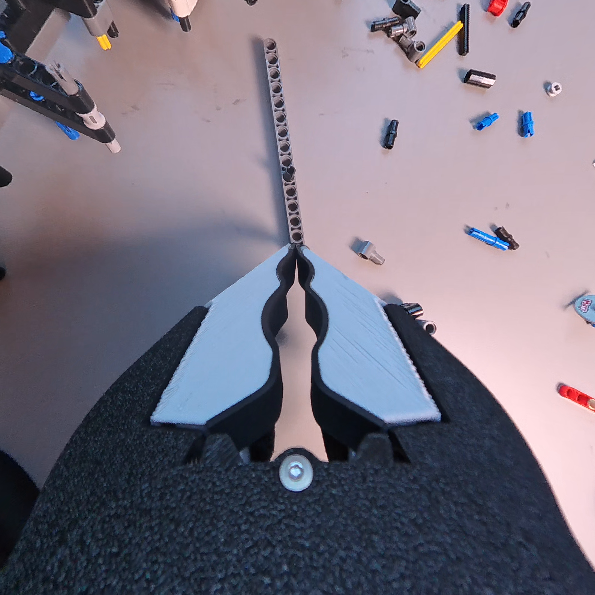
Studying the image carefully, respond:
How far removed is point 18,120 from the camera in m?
0.145

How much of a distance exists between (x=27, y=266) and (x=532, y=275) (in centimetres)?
28.0

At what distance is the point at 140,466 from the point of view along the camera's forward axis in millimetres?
58

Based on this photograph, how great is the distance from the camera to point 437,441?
2.46 inches

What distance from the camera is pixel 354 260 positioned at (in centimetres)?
17.0

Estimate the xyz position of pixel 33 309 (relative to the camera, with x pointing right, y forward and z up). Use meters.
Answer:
(-0.128, 0.148, -0.005)

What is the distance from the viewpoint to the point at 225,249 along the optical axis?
16.0 centimetres

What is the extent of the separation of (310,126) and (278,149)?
27 mm

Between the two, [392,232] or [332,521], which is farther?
[392,232]

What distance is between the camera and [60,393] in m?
0.150

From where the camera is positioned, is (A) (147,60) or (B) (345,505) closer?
(B) (345,505)

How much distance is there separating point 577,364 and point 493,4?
0.230 metres

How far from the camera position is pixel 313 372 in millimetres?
77

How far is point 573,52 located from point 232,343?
0.942ft

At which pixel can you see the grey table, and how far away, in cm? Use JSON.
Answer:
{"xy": [181, 121], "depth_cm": 15.6}

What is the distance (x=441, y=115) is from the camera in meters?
0.176

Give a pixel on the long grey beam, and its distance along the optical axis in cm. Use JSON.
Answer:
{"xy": [284, 141], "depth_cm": 15.6}

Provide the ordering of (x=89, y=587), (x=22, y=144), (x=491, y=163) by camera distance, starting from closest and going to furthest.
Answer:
1. (x=89, y=587)
2. (x=22, y=144)
3. (x=491, y=163)

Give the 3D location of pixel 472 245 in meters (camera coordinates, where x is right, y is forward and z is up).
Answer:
(0.106, 0.180, 0.033)
